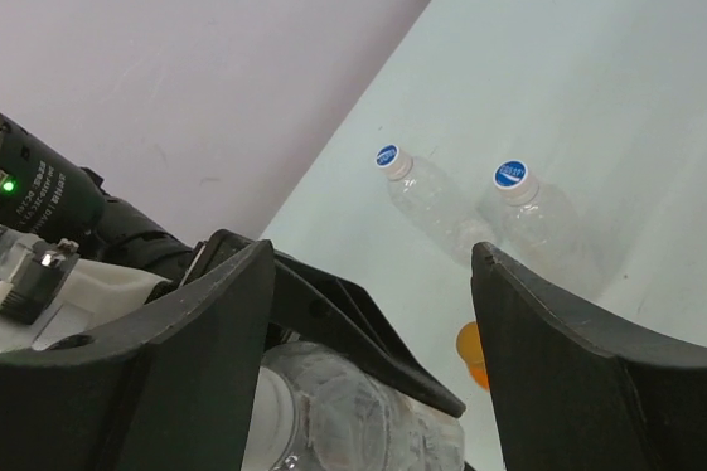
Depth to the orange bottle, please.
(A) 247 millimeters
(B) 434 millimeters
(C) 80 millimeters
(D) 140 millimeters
B
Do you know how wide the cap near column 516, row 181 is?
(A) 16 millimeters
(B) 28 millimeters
B
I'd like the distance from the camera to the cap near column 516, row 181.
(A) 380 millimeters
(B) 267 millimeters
A
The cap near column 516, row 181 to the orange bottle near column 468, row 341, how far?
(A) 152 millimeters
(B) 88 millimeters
A
